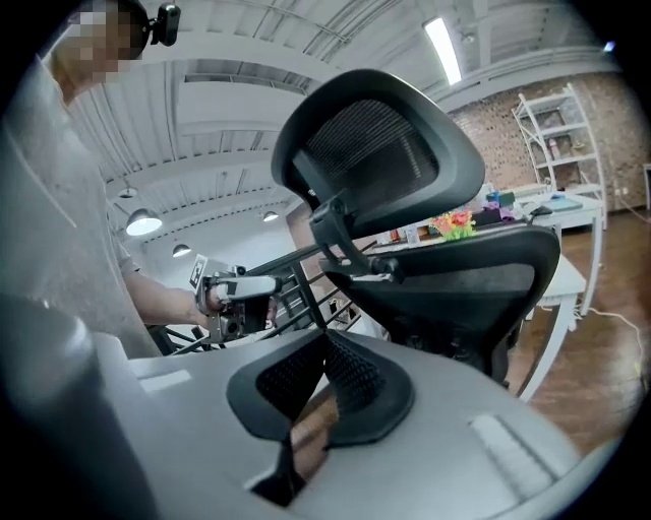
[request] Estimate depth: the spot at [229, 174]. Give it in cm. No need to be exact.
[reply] 273
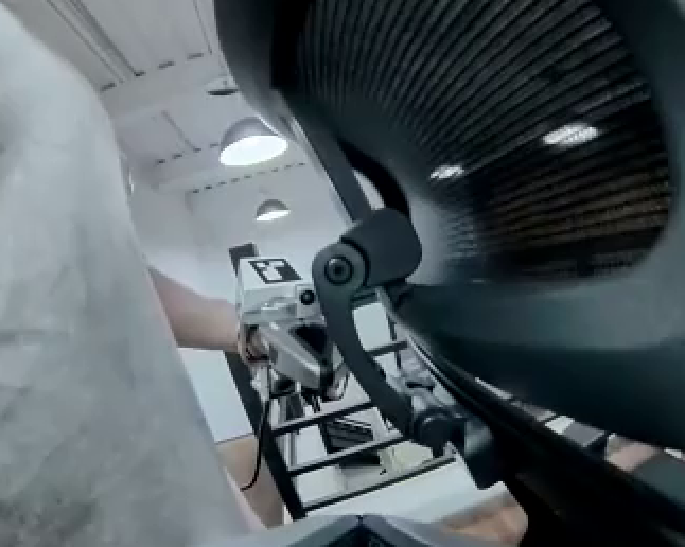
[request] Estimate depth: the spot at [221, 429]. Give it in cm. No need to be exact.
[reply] 337
